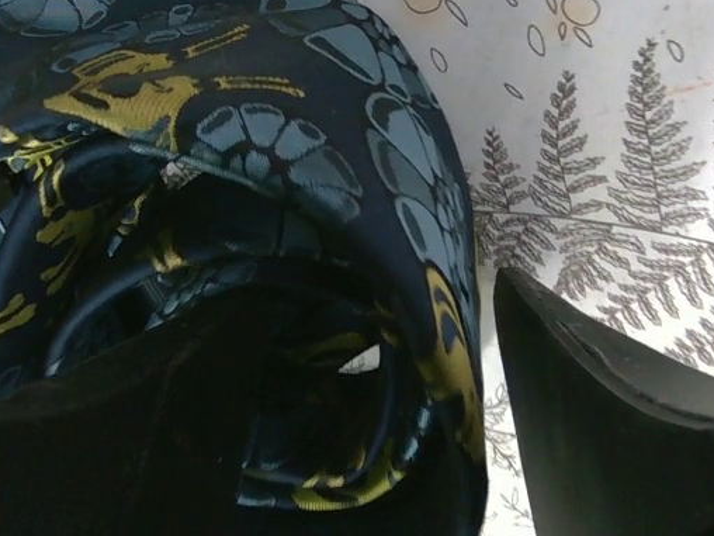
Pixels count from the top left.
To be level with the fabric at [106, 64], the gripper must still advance 1.2 cm.
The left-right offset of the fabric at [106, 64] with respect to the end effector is 5.2 cm left.
